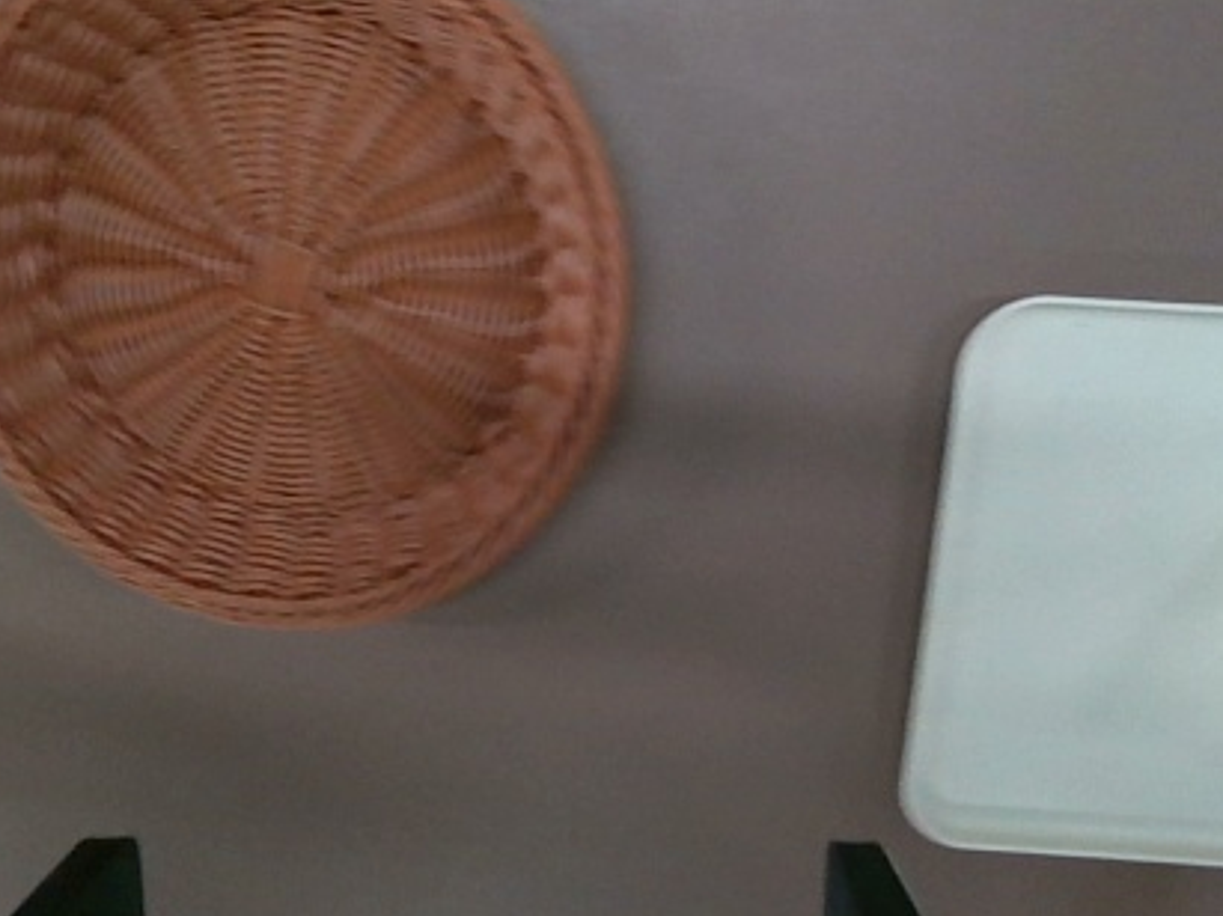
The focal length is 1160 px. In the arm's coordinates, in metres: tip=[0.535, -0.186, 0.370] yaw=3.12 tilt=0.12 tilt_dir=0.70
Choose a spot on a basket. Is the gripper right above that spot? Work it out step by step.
Basket: pixel (275, 248)
Going straight down, the gripper lands at: (618, 404)
Error right in the picture ≈ -0.147 m
Error up in the picture ≈ 0.071 m
Picture right, in the arm's axes = (cos(yaw), sin(yaw)) = (cos(3.12), sin(3.12)) = (-1.000, 0.022)
Picture up, in the arm's axes = (-sin(yaw), cos(yaw)) = (-0.022, -1.000)
Move = error right × picture right + error up × picture up = -0.147 × (-1.000, 0.022) + 0.071 × (-0.022, -1.000) = (0.145, -0.074) m
Goal = tip + move = (0.535, -0.186) + (0.145, -0.074) = (0.680, -0.260) m
Length of the move = √(0.145² + (-0.074)²) = 0.163 m
Lined up (within 0.02 m)? 0.163 ≥ 0.02, so no
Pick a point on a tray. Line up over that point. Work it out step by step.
Tray: pixel (1078, 587)
Going straight down, the gripper lands at: (618, 404)
Error right in the picture ≈ 0.210 m
Error up in the picture ≈ -0.084 m
Picture right, in the arm's axes = (cos(yaw), sin(yaw)) = (cos(3.12), sin(3.12)) = (-1.000, 0.022)
Picture up, in the arm's axes = (-sin(yaw), cos(yaw)) = (-0.022, -1.000)
Move = error right × picture right + error up × picture up = 0.210 × (-1.000, 0.022) + (-0.084) × (-0.022, -1.000) = (-0.208, 0.089) m
Goal = tip + move = (0.535, -0.186) + (-0.208, 0.089) = (0.327, -0.097) m
Length of the move = √((-0.208)² + 0.089²) = 0.226 m
Already lined up (within 0.02 m)? 0.226 ≥ 0.02, so no
